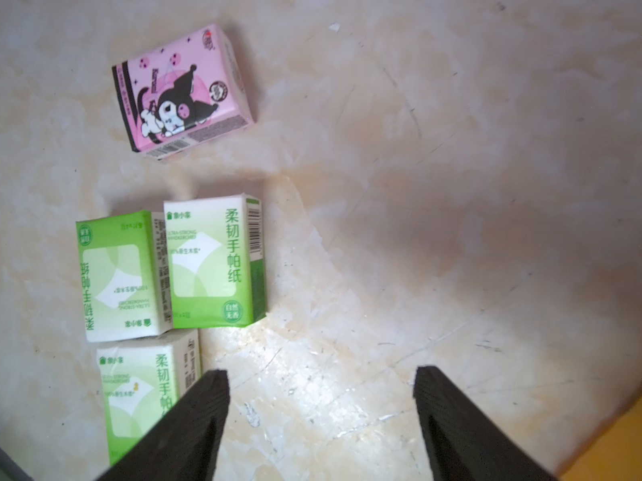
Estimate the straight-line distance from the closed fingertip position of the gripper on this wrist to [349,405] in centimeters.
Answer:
10.2

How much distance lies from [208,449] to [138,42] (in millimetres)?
244

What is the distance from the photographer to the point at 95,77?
197 mm

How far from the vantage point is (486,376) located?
0.172 m

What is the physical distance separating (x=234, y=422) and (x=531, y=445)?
192 mm

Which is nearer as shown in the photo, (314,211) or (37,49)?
(314,211)

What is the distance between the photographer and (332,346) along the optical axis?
0.595 ft

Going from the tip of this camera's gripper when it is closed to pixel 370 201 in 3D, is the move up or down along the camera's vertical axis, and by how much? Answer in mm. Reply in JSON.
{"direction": "up", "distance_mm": 74}

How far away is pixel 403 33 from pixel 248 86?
0.106 meters

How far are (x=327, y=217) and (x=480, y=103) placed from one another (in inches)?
4.55

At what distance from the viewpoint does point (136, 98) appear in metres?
0.165

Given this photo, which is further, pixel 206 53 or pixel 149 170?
pixel 149 170

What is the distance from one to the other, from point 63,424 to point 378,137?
1.002ft

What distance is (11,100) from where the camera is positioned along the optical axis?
206mm

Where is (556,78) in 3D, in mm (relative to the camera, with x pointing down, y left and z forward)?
(-91, -142, 164)

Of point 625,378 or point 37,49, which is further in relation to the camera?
point 37,49

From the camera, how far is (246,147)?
185 mm

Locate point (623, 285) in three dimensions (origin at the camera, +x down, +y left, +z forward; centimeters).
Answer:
(2.5, -17.9, 16.2)

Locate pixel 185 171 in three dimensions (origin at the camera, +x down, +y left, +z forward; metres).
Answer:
(-0.046, 0.096, 0.190)

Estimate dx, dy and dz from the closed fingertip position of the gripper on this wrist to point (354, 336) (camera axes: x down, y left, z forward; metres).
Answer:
(0.009, -0.023, 0.084)

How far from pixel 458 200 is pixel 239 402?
194 mm

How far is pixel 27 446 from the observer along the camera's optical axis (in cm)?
20.8

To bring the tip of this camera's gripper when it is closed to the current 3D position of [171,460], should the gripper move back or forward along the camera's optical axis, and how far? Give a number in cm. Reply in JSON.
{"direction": "back", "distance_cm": 2.9}

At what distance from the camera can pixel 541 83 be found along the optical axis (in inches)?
6.48

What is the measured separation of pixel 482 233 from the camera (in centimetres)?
17.0
